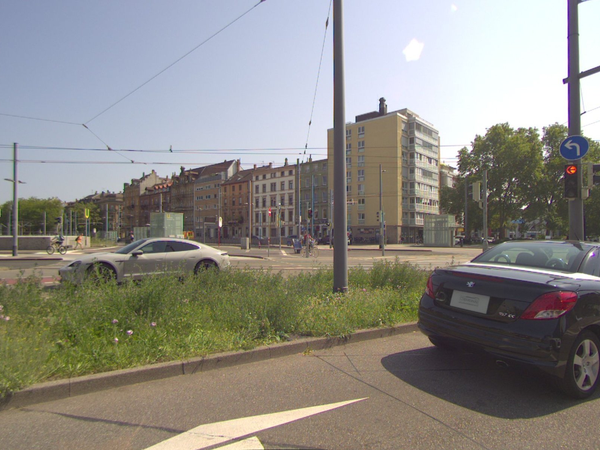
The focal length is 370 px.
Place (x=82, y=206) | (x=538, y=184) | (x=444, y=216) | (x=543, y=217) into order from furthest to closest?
(x=538, y=184), (x=543, y=217), (x=444, y=216), (x=82, y=206)

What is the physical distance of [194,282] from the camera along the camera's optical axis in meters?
6.99

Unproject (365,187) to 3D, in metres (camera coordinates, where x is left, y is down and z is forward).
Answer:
(-12.46, -6.88, 71.05)

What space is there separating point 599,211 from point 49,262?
252 ft

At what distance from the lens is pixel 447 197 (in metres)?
66.8

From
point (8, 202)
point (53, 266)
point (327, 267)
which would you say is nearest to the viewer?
point (327, 267)

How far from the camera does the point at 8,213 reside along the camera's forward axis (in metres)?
25.7

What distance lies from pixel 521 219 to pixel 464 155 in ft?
51.8

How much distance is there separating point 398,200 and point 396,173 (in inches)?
185

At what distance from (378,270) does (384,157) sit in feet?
205

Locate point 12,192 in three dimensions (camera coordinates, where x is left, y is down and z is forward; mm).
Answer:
(18793, -2056, 23611)

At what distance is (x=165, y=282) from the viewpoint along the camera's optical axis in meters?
5.47

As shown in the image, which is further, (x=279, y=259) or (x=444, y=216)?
(x=444, y=216)

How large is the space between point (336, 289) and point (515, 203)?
75.5 m

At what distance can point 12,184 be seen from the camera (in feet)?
77.4

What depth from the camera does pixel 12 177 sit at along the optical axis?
2365 cm

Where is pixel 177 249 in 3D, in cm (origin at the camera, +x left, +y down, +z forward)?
(366, 71, 1091)

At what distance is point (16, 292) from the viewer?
16.1 ft

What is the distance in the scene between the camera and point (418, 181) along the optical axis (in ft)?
236

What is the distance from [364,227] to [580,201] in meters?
35.9

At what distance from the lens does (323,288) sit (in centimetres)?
794

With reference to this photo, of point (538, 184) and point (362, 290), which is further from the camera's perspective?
point (538, 184)

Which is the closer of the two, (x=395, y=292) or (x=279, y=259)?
(x=395, y=292)
